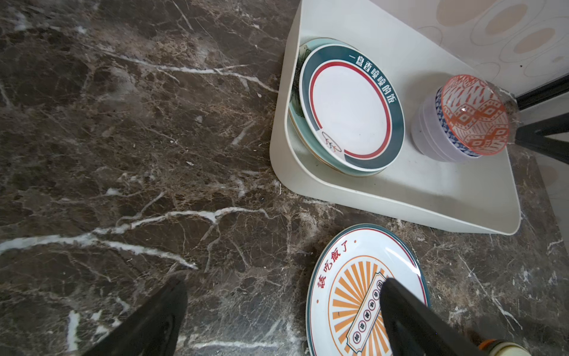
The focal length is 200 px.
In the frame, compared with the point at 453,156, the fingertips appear lower.
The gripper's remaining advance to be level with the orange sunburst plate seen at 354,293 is 0.093 metres.
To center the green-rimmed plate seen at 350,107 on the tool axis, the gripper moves 0.107 metres right and 0.041 metres up.
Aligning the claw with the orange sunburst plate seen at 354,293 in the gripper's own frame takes 0.089 metres right and 0.134 metres down.
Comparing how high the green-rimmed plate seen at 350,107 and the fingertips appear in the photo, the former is higher.
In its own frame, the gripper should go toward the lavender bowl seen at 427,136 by 0.222 metres right and 0.006 metres up.
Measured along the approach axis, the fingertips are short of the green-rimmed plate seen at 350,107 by 0.250 metres.
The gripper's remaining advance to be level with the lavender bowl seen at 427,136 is 0.229 metres.
